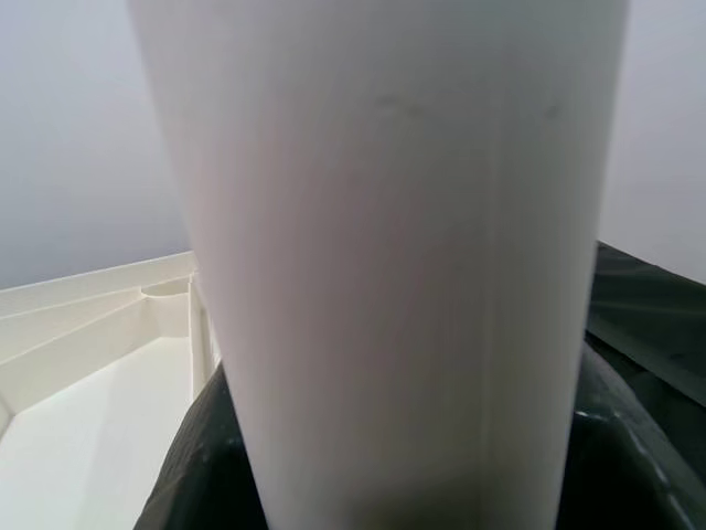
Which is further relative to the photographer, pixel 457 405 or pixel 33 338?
pixel 33 338

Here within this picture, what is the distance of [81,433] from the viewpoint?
0.220 m

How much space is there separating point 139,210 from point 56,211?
0.224 ft

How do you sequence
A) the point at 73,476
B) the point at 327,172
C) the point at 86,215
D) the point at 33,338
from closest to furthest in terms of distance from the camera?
the point at 327,172 → the point at 73,476 → the point at 33,338 → the point at 86,215

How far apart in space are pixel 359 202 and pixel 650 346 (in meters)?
0.267

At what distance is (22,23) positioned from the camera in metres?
0.338

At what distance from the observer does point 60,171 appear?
386 millimetres

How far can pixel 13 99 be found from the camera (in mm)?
361

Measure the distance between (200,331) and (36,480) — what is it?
0.105 meters

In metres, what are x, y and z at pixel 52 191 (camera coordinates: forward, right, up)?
(0.390, -0.265, 0.060)

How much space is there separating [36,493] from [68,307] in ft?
0.447

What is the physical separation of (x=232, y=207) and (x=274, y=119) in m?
0.012

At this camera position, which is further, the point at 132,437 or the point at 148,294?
the point at 148,294

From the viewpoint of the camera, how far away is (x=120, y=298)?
29.3 cm

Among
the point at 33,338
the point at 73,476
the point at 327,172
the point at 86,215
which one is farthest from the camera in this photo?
the point at 86,215

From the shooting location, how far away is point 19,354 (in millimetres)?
251

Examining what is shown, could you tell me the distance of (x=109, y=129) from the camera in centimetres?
38.5

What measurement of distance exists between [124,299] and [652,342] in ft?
1.064

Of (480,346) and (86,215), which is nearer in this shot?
(480,346)

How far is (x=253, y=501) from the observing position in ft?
0.210

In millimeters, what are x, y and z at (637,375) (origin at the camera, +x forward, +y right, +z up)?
(229, 146, -60)

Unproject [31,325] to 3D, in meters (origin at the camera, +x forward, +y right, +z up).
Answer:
(0.287, -0.209, -0.042)

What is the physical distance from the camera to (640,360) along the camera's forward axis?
239 millimetres
